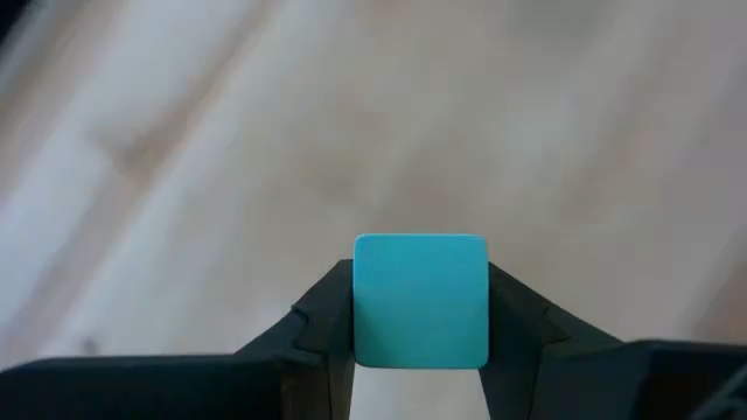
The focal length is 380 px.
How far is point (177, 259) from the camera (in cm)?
16.9
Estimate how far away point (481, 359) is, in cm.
8.1
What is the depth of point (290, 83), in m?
0.17
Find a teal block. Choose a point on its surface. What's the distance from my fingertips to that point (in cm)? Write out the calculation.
Where the fingertips would meet: at (411, 279), depth ≈ 11.0 cm
Teal block: at (421, 307), depth ≈ 8.2 cm
Ahead = object depth - fingertip depth = 8.2 - 11.0 = -2.8 cm
Right of the fingertips ≈ 0.0 cm
Down from the fingertips ≈ 0.1 cm
Straight-line distance = √(ahead² + right² + down²) = √((-2.8)² + 0.0² + 0.1²) = 2.8 cm
